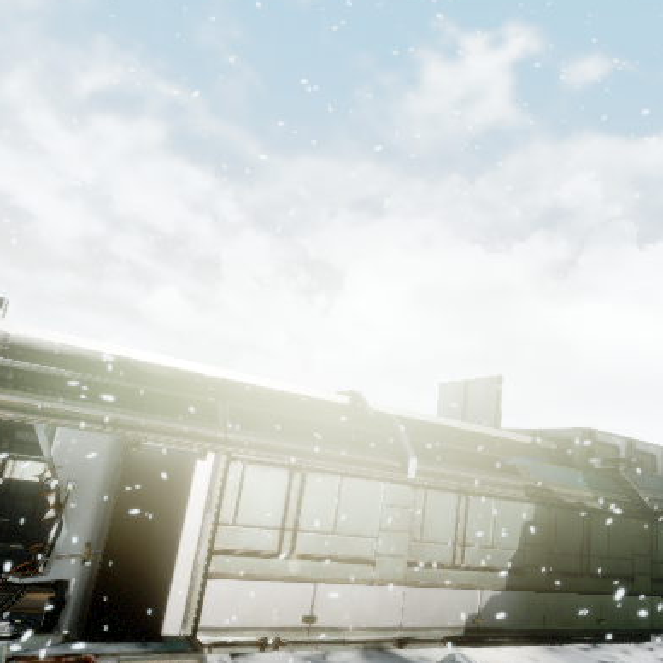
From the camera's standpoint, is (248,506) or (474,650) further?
(474,650)

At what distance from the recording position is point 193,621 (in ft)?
27.0

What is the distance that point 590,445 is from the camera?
50.1 feet

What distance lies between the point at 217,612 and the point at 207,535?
113 centimetres

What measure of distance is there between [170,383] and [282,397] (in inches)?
99.3

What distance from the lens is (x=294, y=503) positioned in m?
9.07

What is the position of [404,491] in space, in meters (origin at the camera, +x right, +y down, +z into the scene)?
(1.38, 3.04, 10.03)

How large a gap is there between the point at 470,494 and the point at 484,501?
384mm

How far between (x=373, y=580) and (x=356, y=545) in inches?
27.5

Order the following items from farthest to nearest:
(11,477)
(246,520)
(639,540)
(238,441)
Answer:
(11,477) > (639,540) > (238,441) > (246,520)

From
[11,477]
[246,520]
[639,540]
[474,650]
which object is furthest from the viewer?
[11,477]

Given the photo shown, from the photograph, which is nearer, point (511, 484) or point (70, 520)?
point (70, 520)

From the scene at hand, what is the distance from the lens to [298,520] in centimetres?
904

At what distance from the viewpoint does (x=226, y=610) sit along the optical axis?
8.31 m

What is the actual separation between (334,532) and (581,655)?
20.0ft

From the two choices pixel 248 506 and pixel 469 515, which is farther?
pixel 469 515

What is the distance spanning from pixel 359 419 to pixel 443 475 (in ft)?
8.11

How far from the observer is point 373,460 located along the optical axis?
10.5m

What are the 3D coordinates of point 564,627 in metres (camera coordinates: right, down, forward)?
(5.01, 6.40, 11.18)

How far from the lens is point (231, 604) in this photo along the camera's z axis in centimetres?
836

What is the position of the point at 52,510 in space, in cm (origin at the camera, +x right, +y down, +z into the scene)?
(-359, 237, 728)

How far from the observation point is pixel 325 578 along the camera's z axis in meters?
9.08

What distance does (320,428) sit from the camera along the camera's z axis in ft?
47.0
